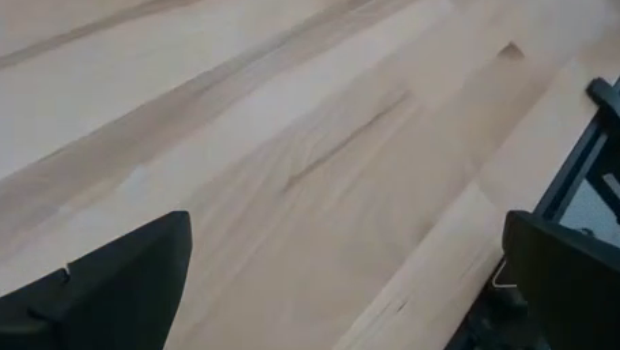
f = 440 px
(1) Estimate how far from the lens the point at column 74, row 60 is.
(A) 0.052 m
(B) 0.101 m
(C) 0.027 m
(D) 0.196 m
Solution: D
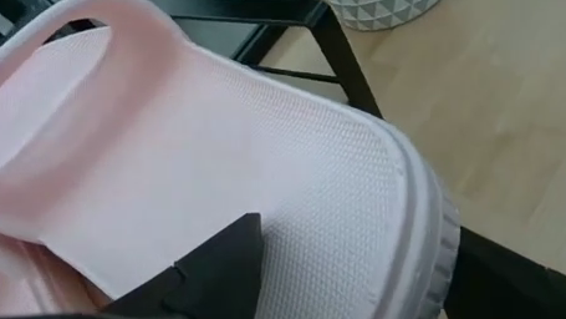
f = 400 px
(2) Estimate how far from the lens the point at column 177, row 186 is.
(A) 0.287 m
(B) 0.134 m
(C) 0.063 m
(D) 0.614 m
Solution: B
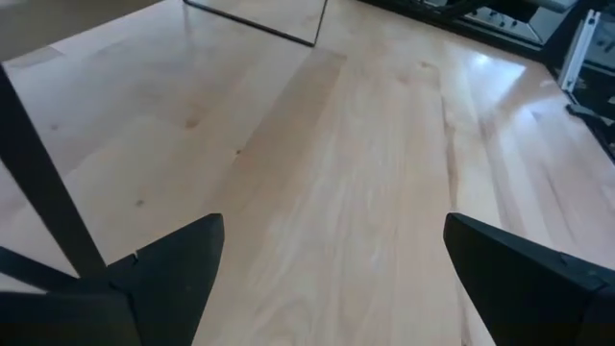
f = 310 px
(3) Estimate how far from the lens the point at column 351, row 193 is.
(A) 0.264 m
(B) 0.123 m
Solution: A
